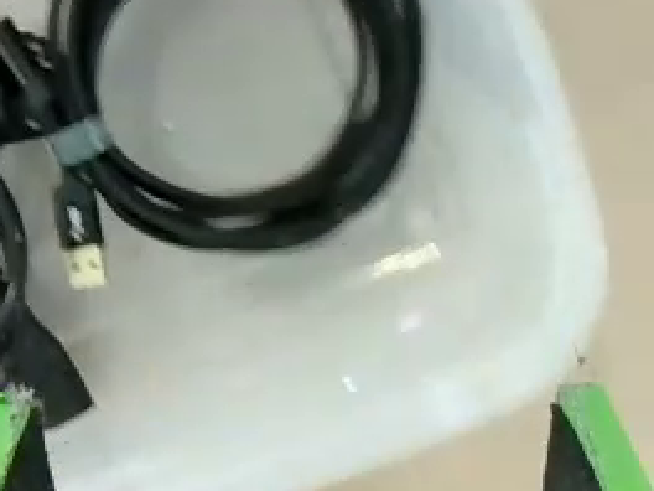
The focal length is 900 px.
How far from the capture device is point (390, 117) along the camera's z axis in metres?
0.278

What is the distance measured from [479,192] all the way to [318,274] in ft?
0.220

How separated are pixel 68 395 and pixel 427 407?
0.462 ft

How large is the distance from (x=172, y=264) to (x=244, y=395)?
58 millimetres

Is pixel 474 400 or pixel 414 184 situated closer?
pixel 474 400

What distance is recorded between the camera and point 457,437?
344mm

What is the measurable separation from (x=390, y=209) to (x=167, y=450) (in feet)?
0.424

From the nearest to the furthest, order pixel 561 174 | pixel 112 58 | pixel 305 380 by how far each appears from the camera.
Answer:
1. pixel 561 174
2. pixel 112 58
3. pixel 305 380

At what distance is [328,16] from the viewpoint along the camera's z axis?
314 millimetres

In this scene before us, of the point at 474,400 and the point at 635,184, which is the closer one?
the point at 474,400

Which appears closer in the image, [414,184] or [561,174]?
[561,174]

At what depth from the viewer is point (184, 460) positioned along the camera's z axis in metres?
0.348

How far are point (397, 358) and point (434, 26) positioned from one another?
12.7 centimetres

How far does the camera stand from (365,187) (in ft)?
0.939

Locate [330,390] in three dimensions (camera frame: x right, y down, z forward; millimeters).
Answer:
(2, 56, 342)

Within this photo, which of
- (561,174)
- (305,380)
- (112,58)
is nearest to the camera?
(561,174)

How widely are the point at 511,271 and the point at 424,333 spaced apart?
4.0cm

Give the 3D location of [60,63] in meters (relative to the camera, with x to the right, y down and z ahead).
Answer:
(-0.084, -0.056, 0.269)

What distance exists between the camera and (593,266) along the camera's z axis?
0.219 m

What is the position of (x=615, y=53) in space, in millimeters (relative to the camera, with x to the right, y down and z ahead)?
(109, -71, 321)

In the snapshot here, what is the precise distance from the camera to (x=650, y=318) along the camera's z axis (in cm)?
33.5

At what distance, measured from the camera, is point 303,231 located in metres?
0.287

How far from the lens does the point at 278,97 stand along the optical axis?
32.0 cm
